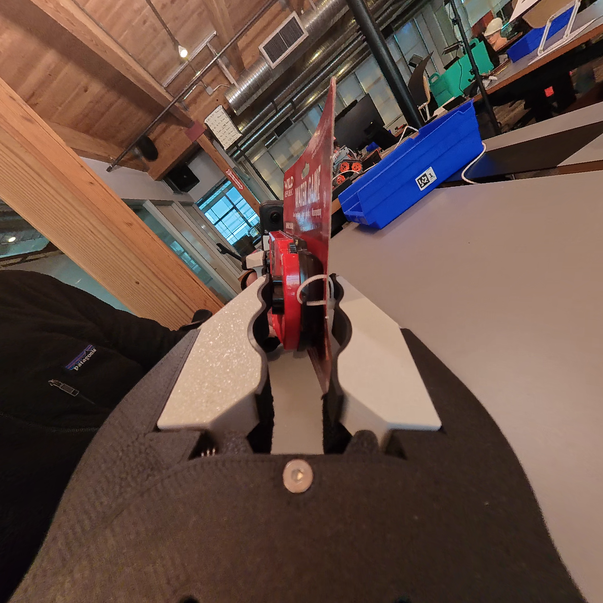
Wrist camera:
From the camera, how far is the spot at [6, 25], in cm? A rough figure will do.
208 centimeters

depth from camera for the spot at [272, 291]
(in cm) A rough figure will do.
14 centimeters

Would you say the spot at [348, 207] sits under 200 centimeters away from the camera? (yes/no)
yes

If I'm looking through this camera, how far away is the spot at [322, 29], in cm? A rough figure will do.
388 centimeters

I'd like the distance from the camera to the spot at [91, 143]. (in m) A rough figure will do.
3.57 meters

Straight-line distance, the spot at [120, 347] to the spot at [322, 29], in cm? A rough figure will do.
552 centimeters

